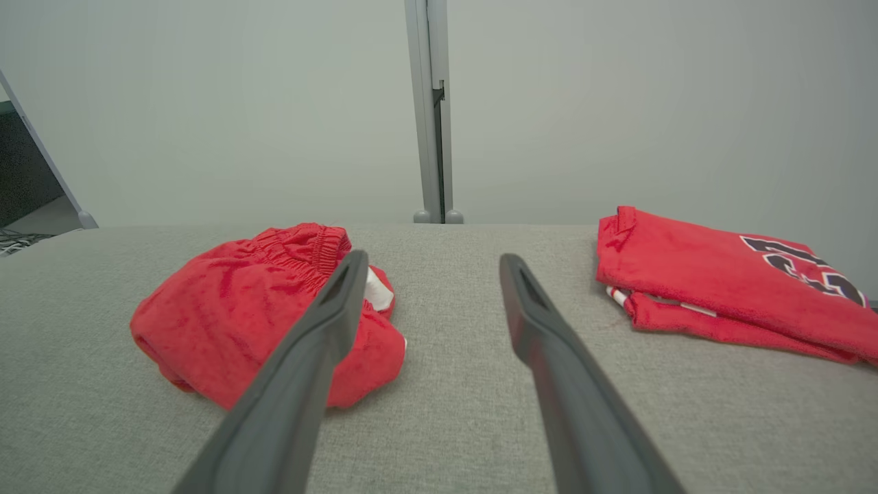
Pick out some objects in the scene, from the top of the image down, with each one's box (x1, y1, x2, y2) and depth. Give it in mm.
- folded red cloth garment: [596, 207, 878, 364]; 270 mm
- folded red cloth garment: [130, 224, 405, 409]; 191 mm

